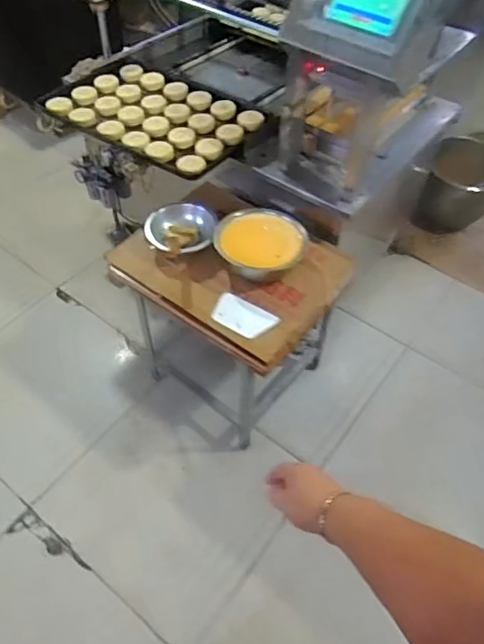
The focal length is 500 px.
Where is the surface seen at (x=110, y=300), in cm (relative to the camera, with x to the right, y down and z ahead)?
(-55.0, -9.2, 210.5)

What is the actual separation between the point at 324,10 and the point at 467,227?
137.5 cm

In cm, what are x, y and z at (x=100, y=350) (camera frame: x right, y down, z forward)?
(-50.7, 10.1, 180.2)

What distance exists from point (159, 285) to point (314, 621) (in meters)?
0.918

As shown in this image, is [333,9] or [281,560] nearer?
[333,9]

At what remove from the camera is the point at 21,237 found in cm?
209.5

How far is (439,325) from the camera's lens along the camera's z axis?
6.712ft

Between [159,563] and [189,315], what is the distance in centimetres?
68.7

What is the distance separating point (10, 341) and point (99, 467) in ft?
1.939

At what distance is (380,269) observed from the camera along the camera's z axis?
2.097 meters

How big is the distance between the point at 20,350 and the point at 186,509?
33.09 inches

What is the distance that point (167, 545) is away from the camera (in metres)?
1.377

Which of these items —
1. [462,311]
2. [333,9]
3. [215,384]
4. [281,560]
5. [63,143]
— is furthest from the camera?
[63,143]

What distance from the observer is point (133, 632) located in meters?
1.250

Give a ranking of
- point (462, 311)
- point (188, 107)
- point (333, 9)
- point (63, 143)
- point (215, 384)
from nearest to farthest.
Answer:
point (333, 9) < point (188, 107) < point (215, 384) < point (462, 311) < point (63, 143)

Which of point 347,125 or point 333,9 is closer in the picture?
point 333,9

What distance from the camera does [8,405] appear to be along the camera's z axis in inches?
65.48

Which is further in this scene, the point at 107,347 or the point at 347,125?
the point at 107,347

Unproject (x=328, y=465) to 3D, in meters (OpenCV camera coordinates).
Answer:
(0.279, 0.461, 1.616)

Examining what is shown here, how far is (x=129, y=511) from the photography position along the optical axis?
143.2 cm

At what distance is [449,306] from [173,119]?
4.206 feet

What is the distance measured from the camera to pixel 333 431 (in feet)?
5.414

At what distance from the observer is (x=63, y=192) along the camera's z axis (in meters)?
2.215
